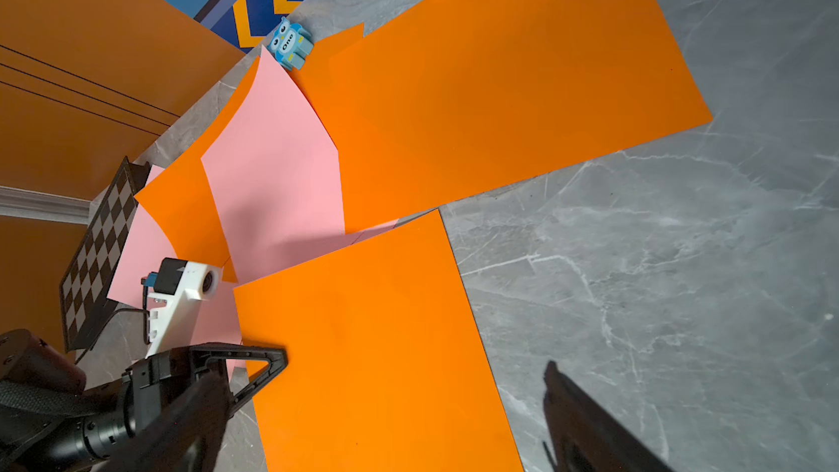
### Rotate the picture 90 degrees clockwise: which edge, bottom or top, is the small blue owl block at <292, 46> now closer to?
Top

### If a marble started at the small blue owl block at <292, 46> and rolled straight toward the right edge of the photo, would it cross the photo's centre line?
Yes

